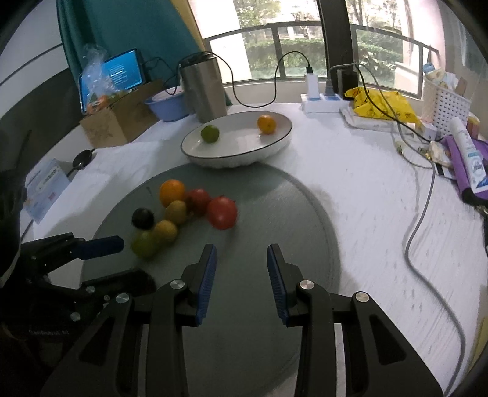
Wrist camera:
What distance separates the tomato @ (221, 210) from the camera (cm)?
I'd estimate 17.1cm.

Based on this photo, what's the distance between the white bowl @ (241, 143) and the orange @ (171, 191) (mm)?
roughly 145mm

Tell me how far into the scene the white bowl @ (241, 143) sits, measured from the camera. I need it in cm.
Roughly 29.7cm from the viewpoint.

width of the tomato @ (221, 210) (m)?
0.029m wide.

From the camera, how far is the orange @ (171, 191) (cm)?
20.7cm or so.

